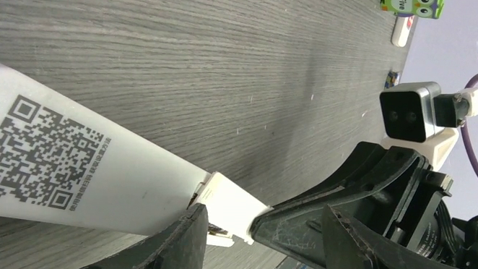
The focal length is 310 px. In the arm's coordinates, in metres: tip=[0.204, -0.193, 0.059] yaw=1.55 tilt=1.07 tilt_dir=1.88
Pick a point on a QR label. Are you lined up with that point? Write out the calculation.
QR label: pixel (33, 164)
Spot straight below the gripper: (224, 192)
Error right in the picture: about -0.070 m
Error up in the picture: about 0.055 m
Picture right, in the arm's axes = (cos(yaw), sin(yaw)) = (cos(1.55), sin(1.55)) = (0.021, 1.000)
Picture up, in the arm's axes = (-sin(yaw), cos(yaw)) = (-1.000, 0.021)
Move = error right * picture right + error up * picture up = -0.070 * (0.021, 1.000) + 0.055 * (-1.000, 0.021) = (-0.056, -0.069) m
Goal = tip + move = (0.204, -0.193) + (-0.056, -0.069) = (0.148, -0.262) m
Distance to move = sqrt((-0.056)^2 + (-0.069)^2) = 0.089 m
Lined up (within 0.02 m)? 0.089 >= 0.02, so no
